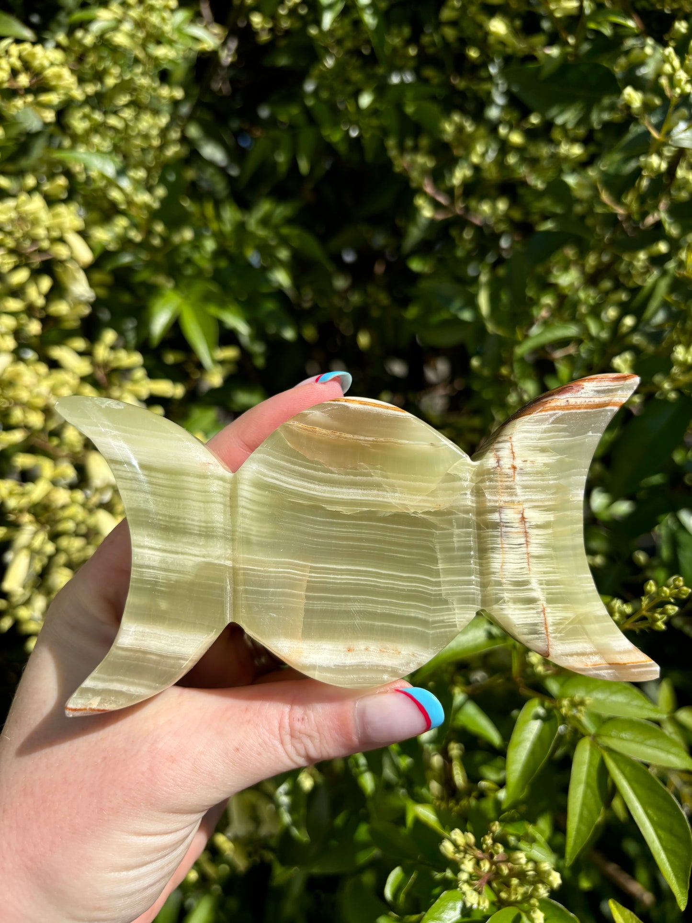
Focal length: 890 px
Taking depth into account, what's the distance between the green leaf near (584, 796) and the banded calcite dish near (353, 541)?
4.1in
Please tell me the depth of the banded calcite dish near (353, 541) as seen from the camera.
9.4in
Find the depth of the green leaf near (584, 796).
10.2in
